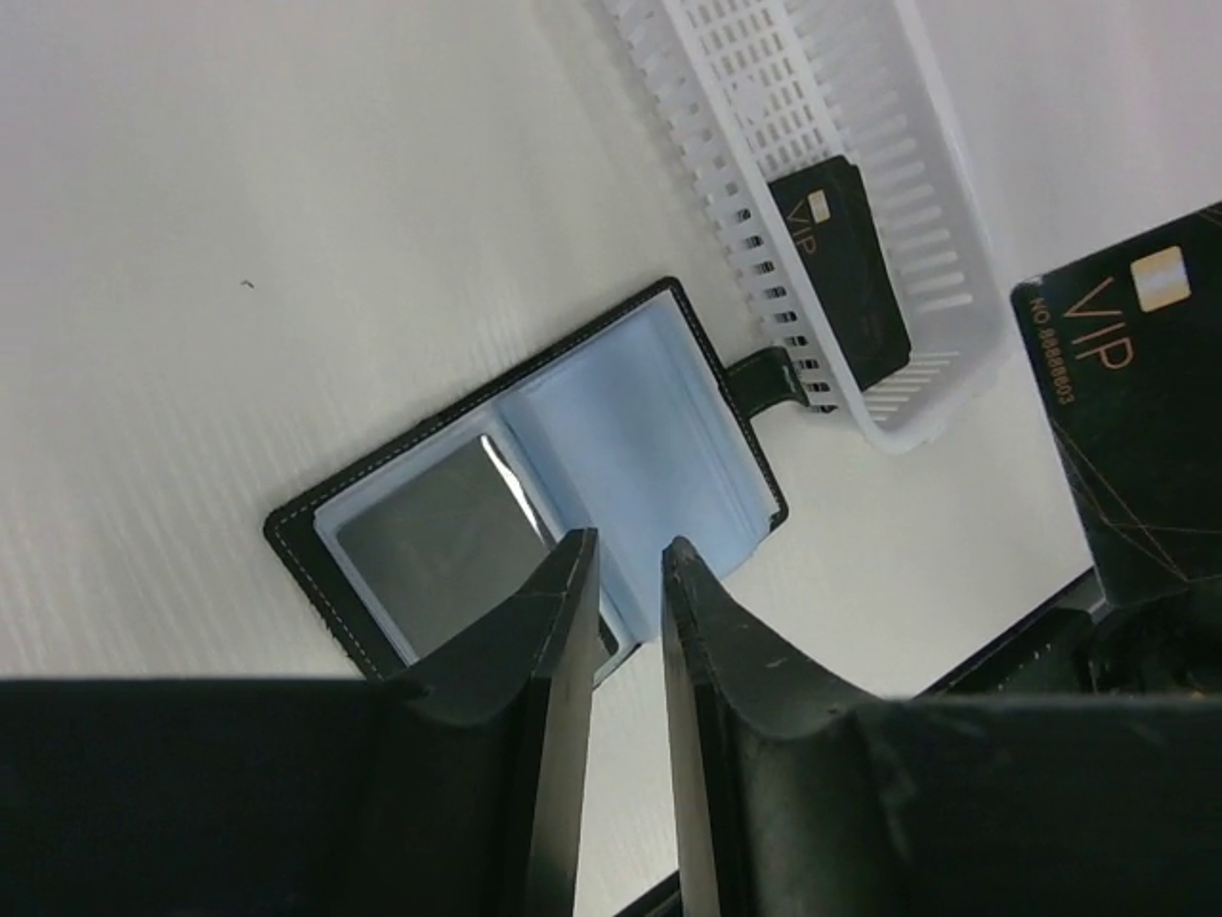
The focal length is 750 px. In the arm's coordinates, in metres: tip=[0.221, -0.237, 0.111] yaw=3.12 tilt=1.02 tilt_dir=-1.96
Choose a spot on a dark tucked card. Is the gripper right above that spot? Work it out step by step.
Dark tucked card: at (1121, 325)
Spot straight below the gripper: (484, 537)
Offset right in the image ~ 0.086 m
Offset up in the image ~ 0.046 m
Image right, in the arm's axes = (cos(yaw), sin(yaw)) = (cos(3.12), sin(3.12)) = (-1.000, 0.022)
Image up, in the arm's axes = (-sin(yaw), cos(yaw)) = (-0.022, -1.000)
Move = offset right * image right + offset up * image up = 0.086 * (-1.000, 0.022) + 0.046 * (-0.022, -1.000) = (-0.087, -0.044) m
Goal = tip + move = (0.221, -0.237) + (-0.087, -0.044) = (0.134, -0.281) m
Distance to move = sqrt((-0.087)**2 + (-0.044)**2) = 0.097 m
Lined up (within 0.02 m)? 0.097 >= 0.02, so no
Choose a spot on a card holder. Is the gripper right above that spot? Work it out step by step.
Card holder: at (617, 434)
Spot straight below the gripper: (484, 537)
Offset right in the image ~ 0.044 m
Offset up in the image ~ 0.033 m
Image right, in the arm's axes = (cos(yaw), sin(yaw)) = (cos(3.12), sin(3.12)) = (-1.000, 0.022)
Image up, in the arm's axes = (-sin(yaw), cos(yaw)) = (-0.022, -1.000)
Move = offset right * image right + offset up * image up = 0.044 * (-1.000, 0.022) + 0.033 * (-0.022, -1.000) = (-0.045, -0.032) m
Goal = tip + move = (0.221, -0.237) + (-0.045, -0.032) = (0.176, -0.269) m
Distance to move = sqrt((-0.045)**2 + (-0.032)**2) = 0.055 m
Lined up (within 0.02 m)? 0.055 >= 0.02, so no
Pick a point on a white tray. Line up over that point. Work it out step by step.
White tray: at (770, 86)
Spot straight below the gripper: (484, 537)
Offset right in the image ~ 0.112 m
Offset up in the image ~ 0.169 m
Image right, in the arm's axes = (cos(yaw), sin(yaw)) = (cos(3.12), sin(3.12)) = (-1.000, 0.022)
Image up, in the arm's axes = (-sin(yaw), cos(yaw)) = (-0.022, -1.000)
Move = offset right * image right + offset up * image up = 0.112 * (-1.000, 0.022) + 0.169 * (-0.022, -1.000) = (-0.116, -0.167) m
Goal = tip + move = (0.221, -0.237) + (-0.116, -0.167) = (0.105, -0.404) m
Distance to move = sqrt((-0.116)**2 + (-0.167)**2) = 0.203 m
Lined up already (within 0.02 m)? 0.203 >= 0.02, so no
